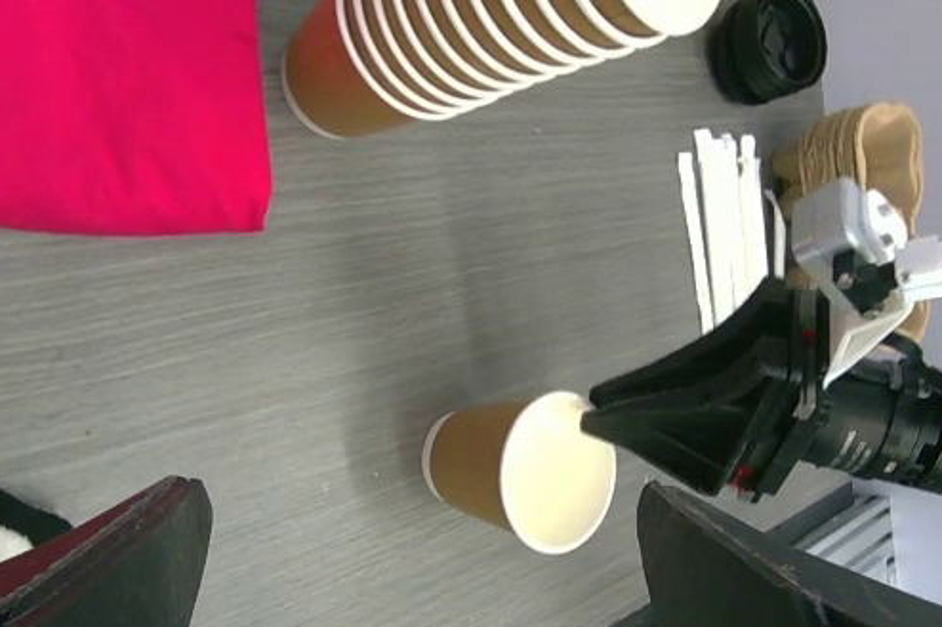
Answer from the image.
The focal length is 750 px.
(1) Let me know whether the cup at pixel (515, 464) exceeds 20 cm in width. Answer in JSON.
Solution: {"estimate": false}
